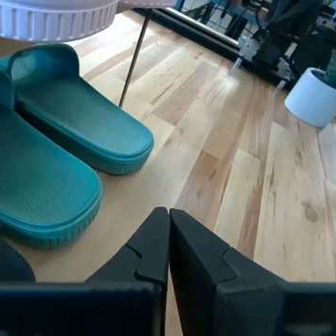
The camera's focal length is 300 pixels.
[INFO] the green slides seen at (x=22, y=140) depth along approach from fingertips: 0.173 m
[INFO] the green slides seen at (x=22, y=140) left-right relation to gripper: left
